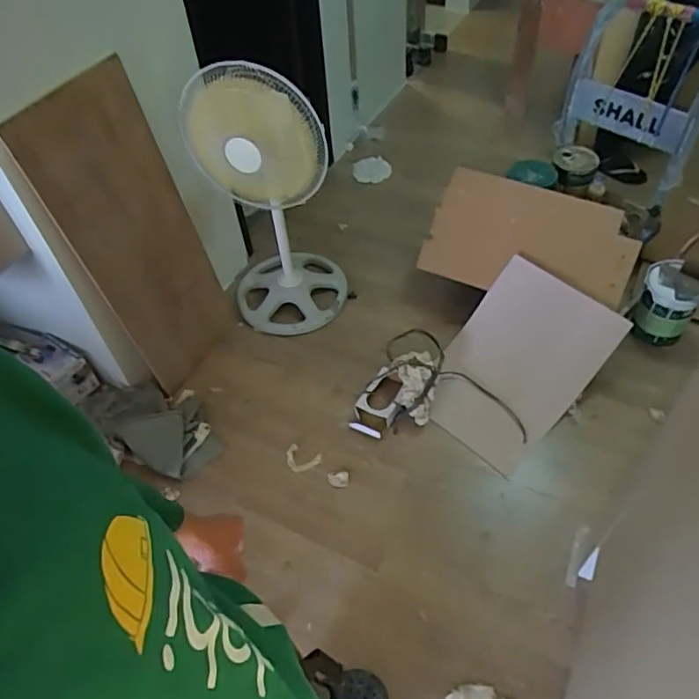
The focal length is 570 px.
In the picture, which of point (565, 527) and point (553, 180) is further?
point (553, 180)

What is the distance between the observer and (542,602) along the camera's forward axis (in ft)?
4.67

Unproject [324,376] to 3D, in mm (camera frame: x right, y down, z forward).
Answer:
(-84, 90, 1927)

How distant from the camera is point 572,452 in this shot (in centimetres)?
168.9

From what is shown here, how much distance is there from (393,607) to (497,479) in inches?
18.19

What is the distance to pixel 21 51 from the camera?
1230 mm

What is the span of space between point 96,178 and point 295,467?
37.86 inches

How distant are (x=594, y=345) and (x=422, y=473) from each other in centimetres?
64.7

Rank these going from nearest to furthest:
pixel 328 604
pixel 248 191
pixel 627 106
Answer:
pixel 328 604 < pixel 248 191 < pixel 627 106

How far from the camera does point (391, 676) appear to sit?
1356 millimetres

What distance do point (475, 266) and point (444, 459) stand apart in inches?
27.26

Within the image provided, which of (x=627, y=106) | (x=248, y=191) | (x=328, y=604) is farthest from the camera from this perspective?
(x=627, y=106)

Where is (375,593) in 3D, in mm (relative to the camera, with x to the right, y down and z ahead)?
(66, 625, 1467)

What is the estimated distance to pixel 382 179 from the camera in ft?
8.92

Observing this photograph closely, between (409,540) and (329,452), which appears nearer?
(409,540)

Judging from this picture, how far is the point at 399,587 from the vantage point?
1.48 metres

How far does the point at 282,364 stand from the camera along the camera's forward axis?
196.3 cm

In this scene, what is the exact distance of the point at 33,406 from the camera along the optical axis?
0.28m

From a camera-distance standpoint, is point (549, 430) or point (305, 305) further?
point (305, 305)

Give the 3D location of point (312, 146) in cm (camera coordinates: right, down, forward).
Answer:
(-10.0, -55.3, 156.5)

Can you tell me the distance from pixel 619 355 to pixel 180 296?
1459 millimetres

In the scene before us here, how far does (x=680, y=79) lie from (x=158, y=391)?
214.2cm

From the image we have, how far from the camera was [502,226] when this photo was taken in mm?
1957
